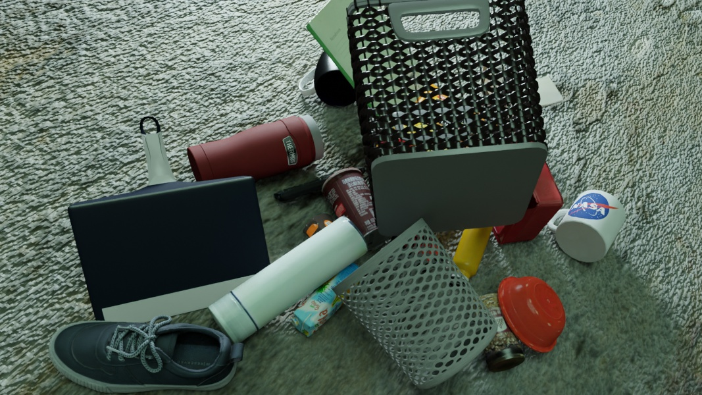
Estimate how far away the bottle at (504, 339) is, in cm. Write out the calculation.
Edges: (493, 292), (507, 369)
Actual size across the view: about 11.7 cm
Apparent size = sqrt((507 - 493)^2 + (369 - 292)^2) = 78 px
Focal length: about 600 px
Distance = focal length * actual size / apparent size = 600 * 11.7 / 78 = 90.0 cm
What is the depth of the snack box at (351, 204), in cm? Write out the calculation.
Edges: (336, 170), (374, 249)
Actual size across the view: about 13.9 cm
Apparent size = sqrt((374 - 336)^2 + (249 - 170)^2) = 88 px
Distance = focal length * actual size / apparent size = 600 * 13.9 / 88 = 94.8 cm
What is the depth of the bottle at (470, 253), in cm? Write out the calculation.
Edges: (487, 227), (468, 280)
Actual size across the view: about 9.1 cm
Apparent size = sqrt((487 - 468)^2 + (280 - 227)^2) = 56 px
Distance = focal length * actual size / apparent size = 600 * 9.1 / 56 = 97.5 cm
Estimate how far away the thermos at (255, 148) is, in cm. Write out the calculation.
Edges: (193, 173), (321, 135)
Actual size across the view: about 21.6 cm
Apparent size = sqrt((321 - 193)^2 + (173 - 135)^2) = 134 px
Distance = focal length * actual size / apparent size = 600 * 21.6 / 134 = 96.7 cm
